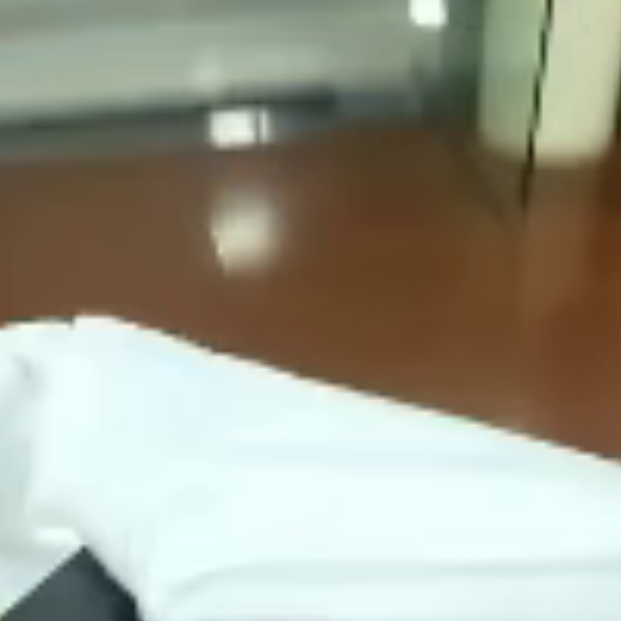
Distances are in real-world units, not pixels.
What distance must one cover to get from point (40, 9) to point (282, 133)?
10.41 inches

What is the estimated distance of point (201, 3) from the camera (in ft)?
4.86

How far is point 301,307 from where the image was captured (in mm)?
1223

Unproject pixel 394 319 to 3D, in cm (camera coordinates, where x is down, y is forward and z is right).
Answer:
(0.8, 121.0, 6.7)

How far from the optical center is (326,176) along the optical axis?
1402 mm

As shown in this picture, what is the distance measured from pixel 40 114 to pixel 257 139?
0.22 meters

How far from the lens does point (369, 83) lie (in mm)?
1564

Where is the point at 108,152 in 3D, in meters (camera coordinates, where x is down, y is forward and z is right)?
(-0.153, 1.438, -0.195)

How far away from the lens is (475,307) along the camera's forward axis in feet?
4.03

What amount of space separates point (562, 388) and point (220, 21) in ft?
1.87

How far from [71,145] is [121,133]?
0.05 metres

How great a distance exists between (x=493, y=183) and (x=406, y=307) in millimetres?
230

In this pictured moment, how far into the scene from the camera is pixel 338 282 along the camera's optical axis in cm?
125.3

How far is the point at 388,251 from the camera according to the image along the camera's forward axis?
1.30 meters

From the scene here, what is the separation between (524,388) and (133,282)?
1.107 feet

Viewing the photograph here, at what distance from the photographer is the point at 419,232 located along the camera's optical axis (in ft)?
4.34

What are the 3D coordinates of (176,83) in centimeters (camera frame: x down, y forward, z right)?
(-23.1, 152.1, -13.6)

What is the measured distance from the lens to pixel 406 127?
1.49 meters
